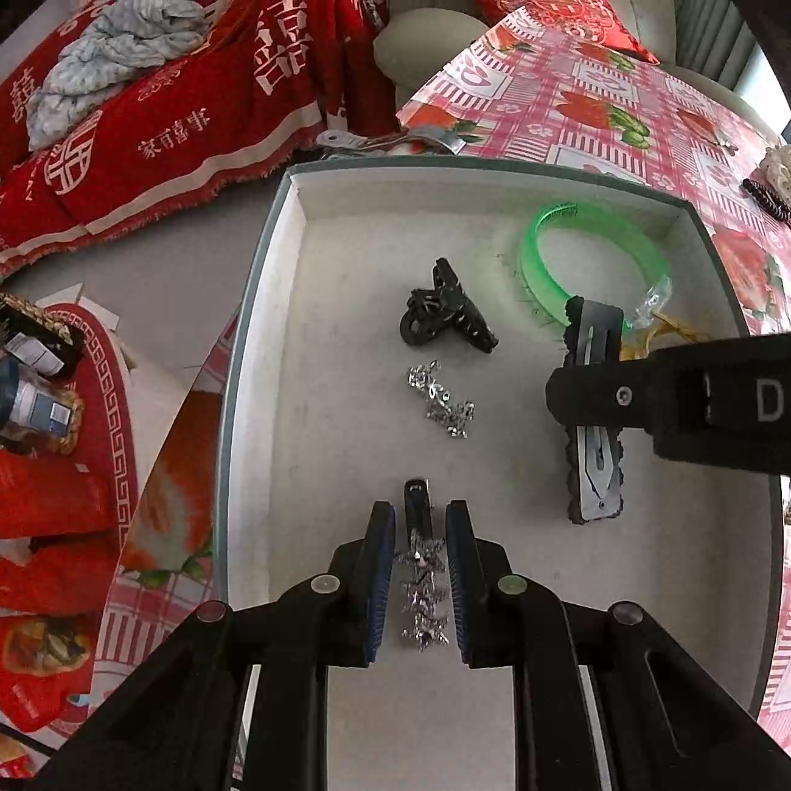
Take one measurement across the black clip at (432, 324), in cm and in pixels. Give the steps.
Physical size: about 3.0 cm
Edges: (405, 342), (471, 300)
Size in the image = sqrt((471 - 405)^2 + (342 - 300)^2) = 78 px
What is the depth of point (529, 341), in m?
0.146
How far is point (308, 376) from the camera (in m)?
0.144
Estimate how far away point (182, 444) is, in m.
0.123
